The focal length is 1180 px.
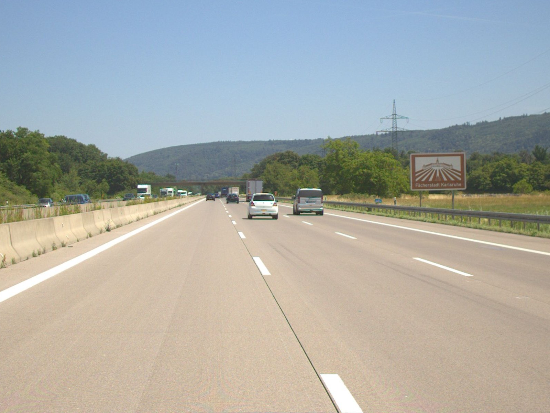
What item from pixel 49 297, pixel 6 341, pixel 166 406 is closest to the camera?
pixel 166 406

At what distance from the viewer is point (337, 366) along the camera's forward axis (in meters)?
10.4

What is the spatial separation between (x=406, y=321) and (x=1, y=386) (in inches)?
246

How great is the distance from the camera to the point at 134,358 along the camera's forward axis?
10.9 m

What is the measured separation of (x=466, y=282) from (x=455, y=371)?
33.7 ft

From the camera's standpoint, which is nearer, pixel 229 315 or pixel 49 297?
pixel 229 315

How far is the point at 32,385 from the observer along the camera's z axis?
9.40 meters

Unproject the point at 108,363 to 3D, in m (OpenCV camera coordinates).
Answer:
(-1.48, 1.39, 10.50)

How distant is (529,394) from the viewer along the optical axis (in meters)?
9.13

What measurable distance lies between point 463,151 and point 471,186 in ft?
7.46

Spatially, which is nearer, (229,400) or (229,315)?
(229,400)

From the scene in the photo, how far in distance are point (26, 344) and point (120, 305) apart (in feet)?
13.7

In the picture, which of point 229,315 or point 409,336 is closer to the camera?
point 409,336

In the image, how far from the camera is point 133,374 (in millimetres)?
9948

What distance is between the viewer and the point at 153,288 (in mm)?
18775

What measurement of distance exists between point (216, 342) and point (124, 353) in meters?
1.25

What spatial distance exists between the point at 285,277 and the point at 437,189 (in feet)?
186

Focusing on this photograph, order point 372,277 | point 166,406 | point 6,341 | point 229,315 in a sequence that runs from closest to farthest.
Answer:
1. point 166,406
2. point 6,341
3. point 229,315
4. point 372,277

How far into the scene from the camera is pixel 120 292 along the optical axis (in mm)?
17887

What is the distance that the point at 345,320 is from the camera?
14.2 metres

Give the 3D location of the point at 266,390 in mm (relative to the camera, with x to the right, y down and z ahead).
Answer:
(-65, 1416, 9118)

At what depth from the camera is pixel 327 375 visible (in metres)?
9.99

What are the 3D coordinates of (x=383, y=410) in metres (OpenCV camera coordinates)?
(0.78, 1.44, 8.43)
